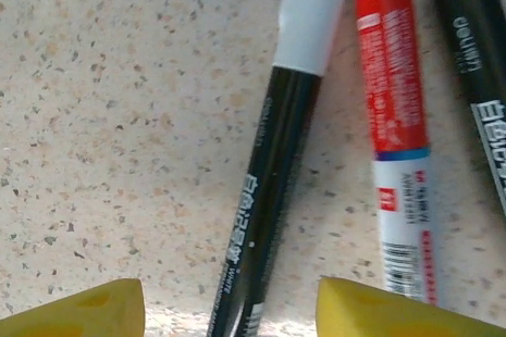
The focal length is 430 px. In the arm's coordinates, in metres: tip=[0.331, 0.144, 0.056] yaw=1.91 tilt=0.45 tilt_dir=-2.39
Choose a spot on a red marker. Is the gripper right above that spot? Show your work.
Red marker: at (394, 111)
Where the gripper would land: (249, 255)
Offset right in the picture ≈ 0.039 m
Offset up in the picture ≈ 0.041 m
Picture right, in the arm's axes = (cos(yaw), sin(yaw)) = (cos(1.91), sin(1.91)) = (-0.333, 0.943)
Picture up, in the arm's axes = (-sin(yaw), cos(yaw)) = (-0.943, -0.333)
Move = offset right * picture right + offset up * picture up = 0.039 * (-0.333, 0.943) + 0.041 * (-0.943, -0.333) = (-0.052, 0.023) m
Target = tip + move = (0.331, 0.144) + (-0.052, 0.023) = (0.279, 0.167) m
Length of the move = sqrt((-0.052)^2 + 0.023^2) = 0.057 m
Lined up (within 0.02 m)? 0.057 >= 0.02, so no
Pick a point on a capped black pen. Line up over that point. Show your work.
Capped black pen: at (271, 203)
Where the gripper would land: (249, 255)
Offset right in the picture ≈ 0.006 m
Offset up in the picture ≈ 0.015 m
Picture right, in the arm's axes = (cos(yaw), sin(yaw)) = (cos(1.91), sin(1.91)) = (-0.333, 0.943)
Picture up, in the arm's axes = (-sin(yaw), cos(yaw)) = (-0.943, -0.333)
Move = offset right * picture right + offset up * picture up = 0.006 * (-0.333, 0.943) + 0.015 * (-0.943, -0.333) = (-0.016, 0.001) m
Target = tip + move = (0.331, 0.144) + (-0.016, 0.001) = (0.315, 0.145) m
Length of the move = sqrt((-0.016)^2 + 0.001^2) = 0.016 m
Already lined up (within 0.02 m)? 0.016 < 0.02, so yes
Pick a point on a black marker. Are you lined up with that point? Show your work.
Black marker: at (500, 105)
Where the gripper would land: (249, 255)
Offset right in the picture ≈ 0.065 m
Offset up in the picture ≈ 0.042 m
Picture right, in the arm's axes = (cos(yaw), sin(yaw)) = (cos(1.91), sin(1.91)) = (-0.333, 0.943)
Picture up, in the arm's axes = (-sin(yaw), cos(yaw)) = (-0.943, -0.333)
Move = offset right * picture right + offset up * picture up = 0.065 * (-0.333, 0.943) + 0.042 * (-0.943, -0.333) = (-0.061, 0.047) m
Target = tip + move = (0.331, 0.144) + (-0.061, 0.047) = (0.270, 0.191) m
Length of the move = sqrt((-0.061)^2 + 0.047^2) = 0.077 m
Lined up (within 0.02 m)? 0.077 >= 0.02, so no
